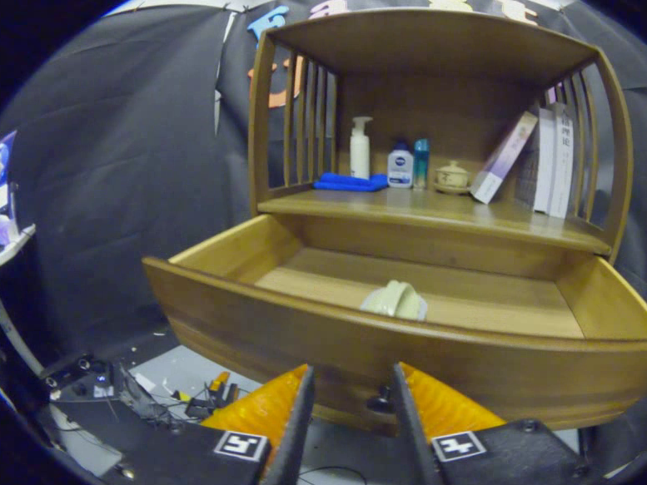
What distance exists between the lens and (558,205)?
0.35 metres

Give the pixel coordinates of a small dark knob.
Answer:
(383, 398)

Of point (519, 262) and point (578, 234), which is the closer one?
point (578, 234)

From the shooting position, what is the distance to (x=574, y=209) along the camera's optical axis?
0.32 metres

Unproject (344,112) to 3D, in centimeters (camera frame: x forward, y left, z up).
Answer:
(63.5, -4.4, 39.9)

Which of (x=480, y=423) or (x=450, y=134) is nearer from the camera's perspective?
(x=480, y=423)

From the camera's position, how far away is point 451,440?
53mm

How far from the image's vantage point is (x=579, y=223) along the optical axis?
0.992ft

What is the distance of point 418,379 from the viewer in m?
0.11

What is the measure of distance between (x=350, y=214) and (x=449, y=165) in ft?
1.30

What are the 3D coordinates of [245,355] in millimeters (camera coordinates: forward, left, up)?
(197, 68, -105)

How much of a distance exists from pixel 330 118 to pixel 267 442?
0.73 m

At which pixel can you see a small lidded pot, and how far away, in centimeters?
(452, 177), 51.9 centimeters

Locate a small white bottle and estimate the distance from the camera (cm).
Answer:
(400, 166), 59.6 cm

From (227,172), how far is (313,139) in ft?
2.40

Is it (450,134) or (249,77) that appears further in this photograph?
(249,77)

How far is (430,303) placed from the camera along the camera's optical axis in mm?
326

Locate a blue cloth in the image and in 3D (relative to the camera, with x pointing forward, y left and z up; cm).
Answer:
[350,180], at (55.6, -5.6, 15.1)

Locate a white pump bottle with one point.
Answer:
(361, 148)

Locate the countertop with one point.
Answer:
(430, 212)

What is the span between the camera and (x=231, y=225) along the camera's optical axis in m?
1.21

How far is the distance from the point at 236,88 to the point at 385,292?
1204 millimetres

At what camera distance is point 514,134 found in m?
0.37
